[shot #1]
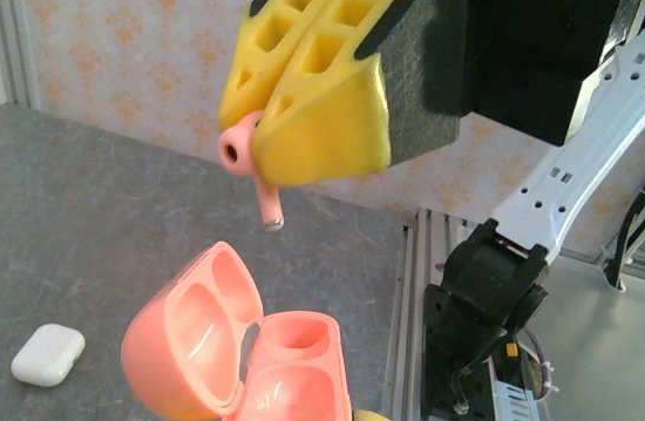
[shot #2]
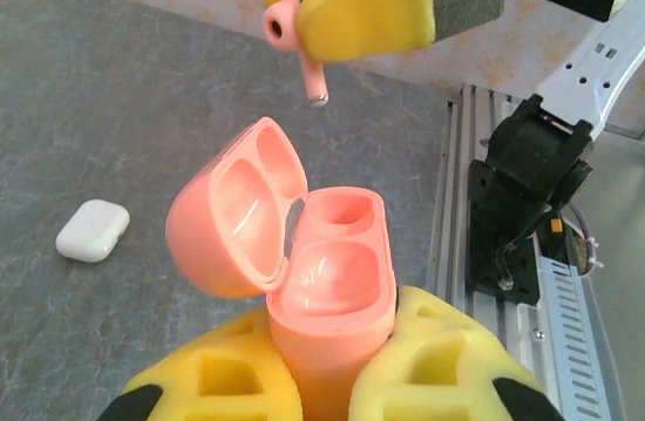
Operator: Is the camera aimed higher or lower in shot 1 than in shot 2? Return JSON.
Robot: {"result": "higher"}
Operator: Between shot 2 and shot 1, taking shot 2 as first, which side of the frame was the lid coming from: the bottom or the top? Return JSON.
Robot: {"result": "the top"}
